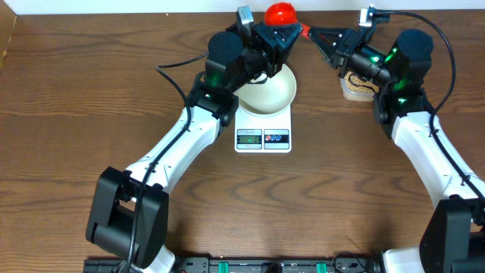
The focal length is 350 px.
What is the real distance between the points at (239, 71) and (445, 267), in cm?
40.9
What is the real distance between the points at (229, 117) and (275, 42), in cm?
15.6
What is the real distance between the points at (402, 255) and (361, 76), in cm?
33.2
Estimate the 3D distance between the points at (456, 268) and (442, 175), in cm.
11.8
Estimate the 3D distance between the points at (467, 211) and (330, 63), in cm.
36.5
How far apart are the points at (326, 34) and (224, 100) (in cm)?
25.2
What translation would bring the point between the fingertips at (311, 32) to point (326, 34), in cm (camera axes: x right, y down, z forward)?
2.7, 0.8, -1.2
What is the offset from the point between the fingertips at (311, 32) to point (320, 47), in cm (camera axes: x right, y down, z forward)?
1.4, 3.5, -1.8
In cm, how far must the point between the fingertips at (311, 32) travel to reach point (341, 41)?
6.5
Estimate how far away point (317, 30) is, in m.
0.682
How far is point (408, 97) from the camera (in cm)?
59.8
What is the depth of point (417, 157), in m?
0.528
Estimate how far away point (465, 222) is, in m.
0.417
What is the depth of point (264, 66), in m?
0.643
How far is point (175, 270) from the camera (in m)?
0.701
